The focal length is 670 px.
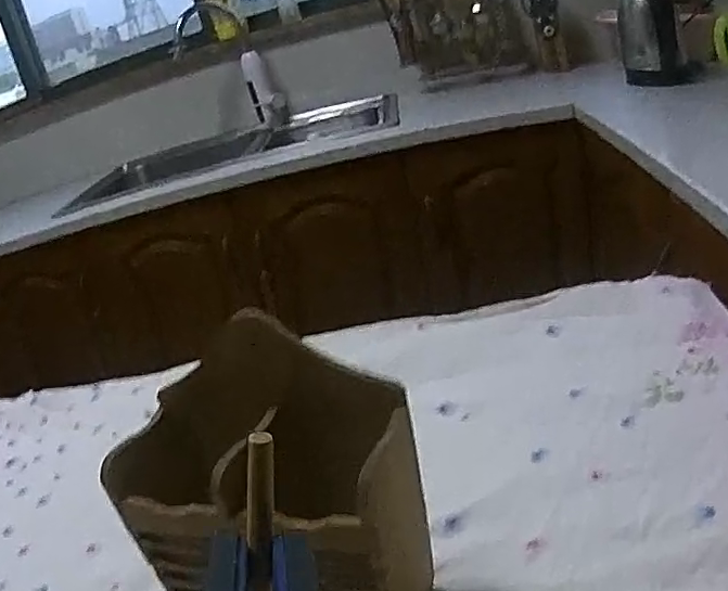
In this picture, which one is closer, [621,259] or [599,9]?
[621,259]

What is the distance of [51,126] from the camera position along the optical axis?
193.4cm

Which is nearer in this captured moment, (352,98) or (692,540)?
(692,540)

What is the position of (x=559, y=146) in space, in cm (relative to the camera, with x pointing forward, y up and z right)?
(133.7, 31.4, 41.4)

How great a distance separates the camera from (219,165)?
1.493m

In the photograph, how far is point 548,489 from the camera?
1.378 feet

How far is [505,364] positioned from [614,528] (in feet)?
0.671

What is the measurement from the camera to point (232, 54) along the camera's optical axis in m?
1.861

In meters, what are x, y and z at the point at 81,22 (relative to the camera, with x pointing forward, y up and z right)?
(1.967, 0.948, -0.900)

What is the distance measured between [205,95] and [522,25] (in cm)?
94.8

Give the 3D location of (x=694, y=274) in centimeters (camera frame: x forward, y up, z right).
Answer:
(78.8, 3.7, 43.0)

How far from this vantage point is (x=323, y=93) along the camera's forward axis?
75.07 inches

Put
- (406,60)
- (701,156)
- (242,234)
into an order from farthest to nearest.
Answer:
(406,60) → (242,234) → (701,156)

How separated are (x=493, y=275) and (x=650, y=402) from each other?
3.279ft

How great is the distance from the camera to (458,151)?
53.17 inches

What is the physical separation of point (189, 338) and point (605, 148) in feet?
3.294

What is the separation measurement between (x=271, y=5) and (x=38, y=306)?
1.140 m

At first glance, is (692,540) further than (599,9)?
No

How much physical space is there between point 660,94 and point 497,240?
0.477 meters

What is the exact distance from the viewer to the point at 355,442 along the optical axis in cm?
32.5

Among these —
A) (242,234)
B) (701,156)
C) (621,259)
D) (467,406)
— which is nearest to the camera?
(467,406)

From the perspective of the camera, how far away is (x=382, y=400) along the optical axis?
1.032 feet

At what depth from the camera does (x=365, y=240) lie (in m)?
1.432
